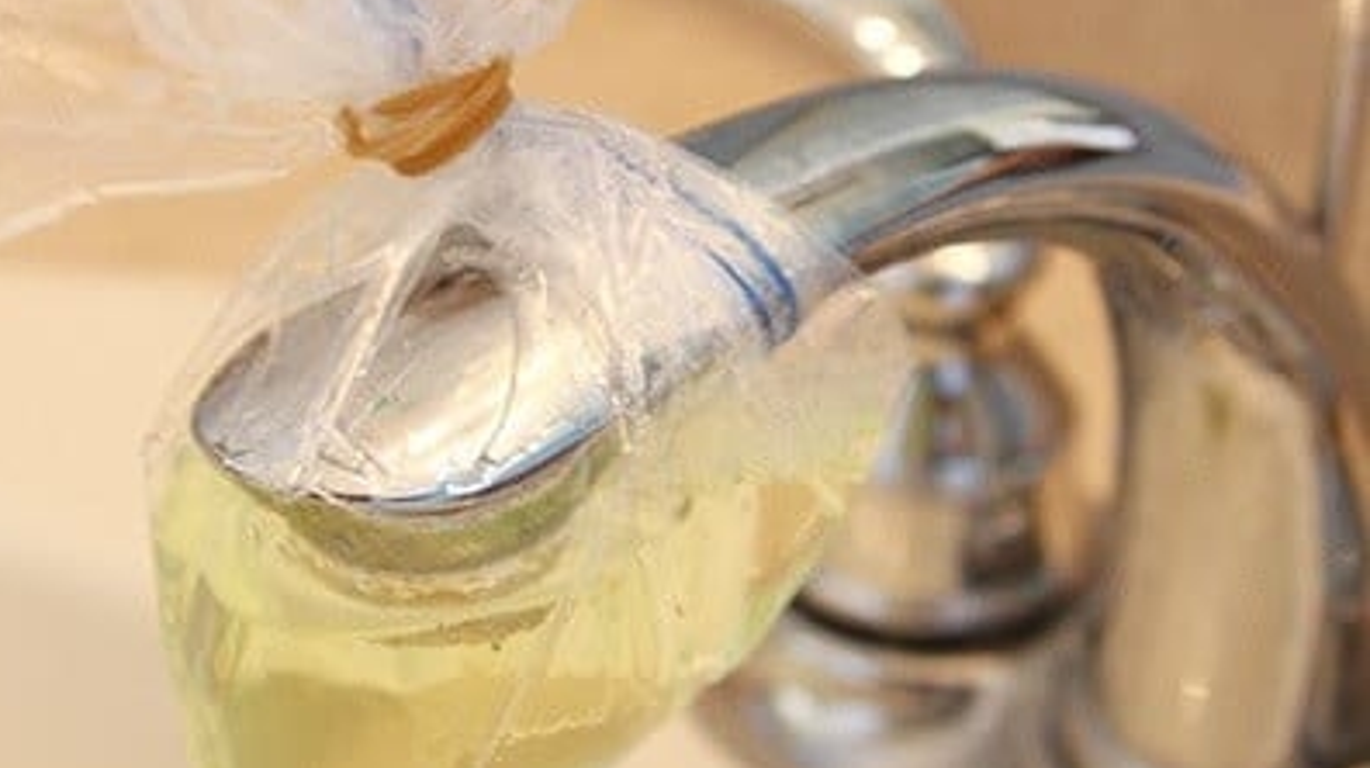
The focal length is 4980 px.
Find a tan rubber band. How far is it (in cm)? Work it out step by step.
Position in the image: (430, 119)
Edges: (347, 153), (510, 84)
Span in pixels = sqrt((510 - 347)^2 + (153 - 84)^2) = 177 px
True span: about 1.6 cm
Depth = focal length * true span / span in pixels = 4980 * 1.6 / 177 = 45.0 cm
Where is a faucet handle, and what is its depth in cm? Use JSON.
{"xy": [970, 340], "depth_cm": 59.0}
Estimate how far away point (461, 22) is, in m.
0.455
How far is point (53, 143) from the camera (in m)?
0.474
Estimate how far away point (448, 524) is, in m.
0.451
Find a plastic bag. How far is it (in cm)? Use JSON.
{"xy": [378, 5], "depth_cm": 44.9}
